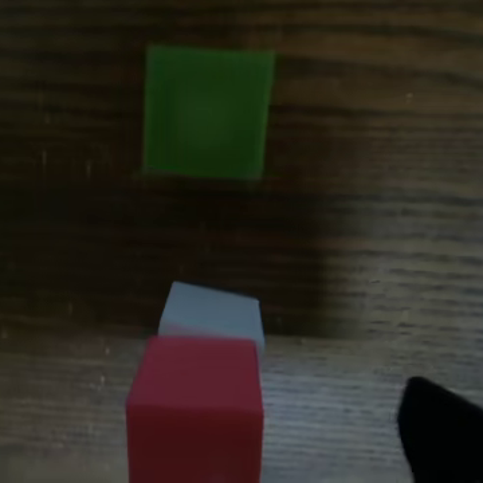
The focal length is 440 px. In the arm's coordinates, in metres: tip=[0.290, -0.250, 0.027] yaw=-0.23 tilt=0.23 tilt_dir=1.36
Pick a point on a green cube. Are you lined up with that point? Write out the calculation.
Green cube: pixel (209, 110)
Where the gripper would land: (188, 403)
Offset right in the picture ≈ 0.004 m
Offset up in the picture ≈ 0.063 m
Picture right, in the arm's axes = (cos(yaw), sin(yaw)) = (cos(-0.23), sin(-0.23)) = (0.974, -0.228)
Picture up, in the arm's axes = (-sin(yaw), cos(yaw)) = (0.228, 0.974)
Move = offset right × picture right + offset up × picture up = 0.004 × (0.974, -0.228) + 0.063 × (0.228, 0.974) = (0.018, 0.060) m
Target = tip + move = (0.290, -0.250) + (0.018, 0.060) = (0.308, -0.190) m
Distance to move = √(0.018² + 0.060²) = 0.063 m
Lined up (within 0.02 m)? 0.063 ≥ 0.02, so no
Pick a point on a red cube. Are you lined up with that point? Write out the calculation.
Red cube: pixel (195, 408)
Where the gripper would land: (188, 403)
Offset right in the picture ≈ 0.002 m
Offset up in the picture ≈ 0.010 m
Picture right, in the arm's axes = (cos(yaw), sin(yaw)) = (cos(-0.23), sin(-0.23)) = (0.974, -0.228)
Picture up, in the arm's axes = (-sin(yaw), cos(yaw)) = (0.228, 0.974)
Move = offset right × picture right + offset up × picture up = 0.002 × (0.974, -0.228) + 0.010 × (0.228, 0.974) = (0.004, 0.009) m
Target = tip + move = (0.290, -0.250) + (0.004, 0.009) = (0.294, -0.241) m
Distance to move = √(0.004² + 0.009²) = 0.010 m
Lined up (within 0.02 m)? 0.010 < 0.02, so yes
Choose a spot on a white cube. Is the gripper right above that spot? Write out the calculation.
White cube: pixel (211, 318)
Where the gripper would land: (188, 403)
Offset right in the picture ≈ 0.004 m
Offset up in the picture ≈ 0.012 m
Picture right, in the arm's axes = (cos(yaw), sin(yaw)) = (cos(-0.23), sin(-0.23)) = (0.974, -0.228)
Picture up, in the arm's axes = (-sin(yaw), cos(yaw)) = (0.228, 0.974)
Move = offset right × picture right + offset up × picture up = 0.004 × (0.974, -0.228) + 0.012 × (0.228, 0.974) = (0.007, 0.011) m
Target = tip + move = (0.290, -0.250) + (0.007, 0.011) = (0.297, -0.239) m
Distance to move = √(0.007² + 0.011²) = 0.013 m
Lined up (within 0.02 m)? 0.013 < 0.02, so yes
